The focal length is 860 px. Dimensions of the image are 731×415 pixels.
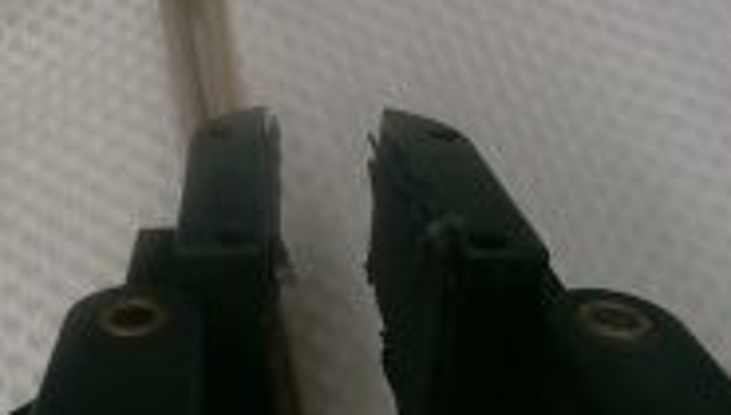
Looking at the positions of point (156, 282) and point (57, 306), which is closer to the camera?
point (156, 282)

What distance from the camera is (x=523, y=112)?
147mm

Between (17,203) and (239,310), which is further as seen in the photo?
(17,203)

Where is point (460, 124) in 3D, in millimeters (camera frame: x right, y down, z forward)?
(15, -14, 145)

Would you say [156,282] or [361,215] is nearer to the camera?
[156,282]

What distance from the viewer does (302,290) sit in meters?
0.12

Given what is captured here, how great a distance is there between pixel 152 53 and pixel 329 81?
1.21 inches

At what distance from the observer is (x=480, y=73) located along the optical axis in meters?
0.15

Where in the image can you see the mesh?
(681, 29)

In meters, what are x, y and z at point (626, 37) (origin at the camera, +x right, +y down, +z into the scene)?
(0.044, -0.029, 0.153)

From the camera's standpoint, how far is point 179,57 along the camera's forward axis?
0.14 meters

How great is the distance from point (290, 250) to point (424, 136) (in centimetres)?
3.6

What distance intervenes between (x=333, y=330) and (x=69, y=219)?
45 mm

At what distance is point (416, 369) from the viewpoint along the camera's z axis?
0.08 meters

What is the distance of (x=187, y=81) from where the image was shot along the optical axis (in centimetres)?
14.1

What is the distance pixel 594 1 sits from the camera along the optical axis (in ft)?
0.51

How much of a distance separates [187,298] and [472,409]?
0.086ft

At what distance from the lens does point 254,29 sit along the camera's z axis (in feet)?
0.48
